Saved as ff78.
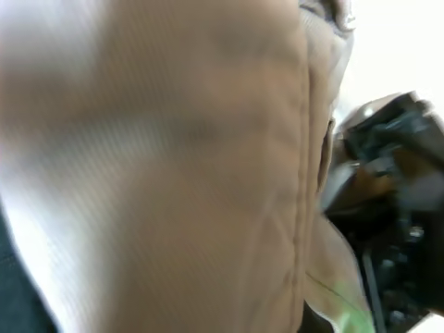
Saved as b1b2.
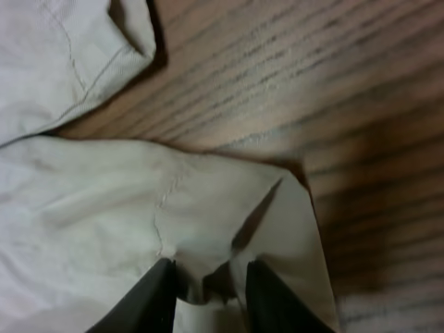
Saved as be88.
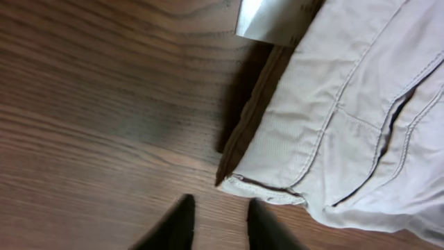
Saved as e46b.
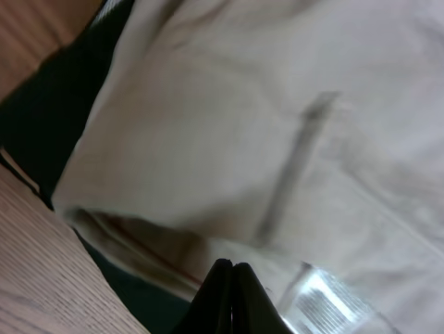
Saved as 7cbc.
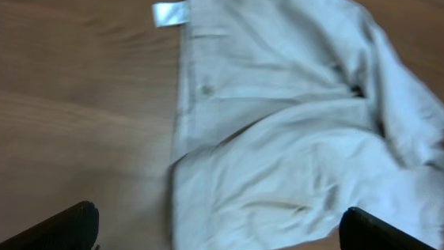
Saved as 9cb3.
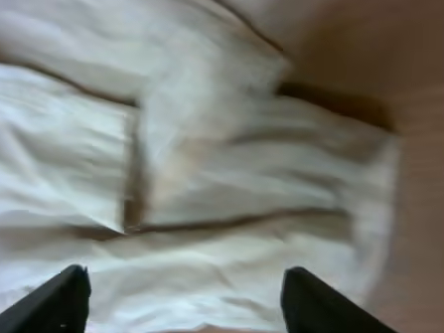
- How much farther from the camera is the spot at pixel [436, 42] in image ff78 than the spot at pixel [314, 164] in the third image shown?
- 0.082 m
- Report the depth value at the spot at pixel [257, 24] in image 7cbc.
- about 0.402 m
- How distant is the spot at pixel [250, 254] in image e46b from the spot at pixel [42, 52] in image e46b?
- about 0.202 m
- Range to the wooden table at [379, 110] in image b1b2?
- about 0.089 m
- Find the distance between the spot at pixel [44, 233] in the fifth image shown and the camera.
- about 0.067 m
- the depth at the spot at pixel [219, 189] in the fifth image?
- about 0.332 m
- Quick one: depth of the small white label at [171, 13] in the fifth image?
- about 0.374 m
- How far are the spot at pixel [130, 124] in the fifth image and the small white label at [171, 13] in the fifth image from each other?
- about 0.174 m
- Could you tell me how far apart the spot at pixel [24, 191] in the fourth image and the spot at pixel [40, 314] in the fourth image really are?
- about 0.098 m
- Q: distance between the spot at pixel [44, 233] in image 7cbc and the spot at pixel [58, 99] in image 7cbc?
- about 0.288 m
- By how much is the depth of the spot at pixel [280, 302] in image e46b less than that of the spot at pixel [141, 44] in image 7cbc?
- 0.120 m
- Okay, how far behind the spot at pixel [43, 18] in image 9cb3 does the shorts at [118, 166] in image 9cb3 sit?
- about 0.046 m
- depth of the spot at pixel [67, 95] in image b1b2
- about 0.114 m
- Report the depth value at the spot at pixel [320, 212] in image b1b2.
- about 0.097 m
